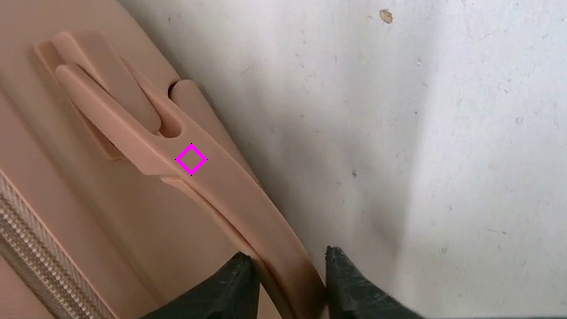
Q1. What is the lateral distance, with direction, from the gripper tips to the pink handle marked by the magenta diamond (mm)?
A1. Left by 35 millimeters

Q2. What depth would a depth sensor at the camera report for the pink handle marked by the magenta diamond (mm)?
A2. 131 millimeters

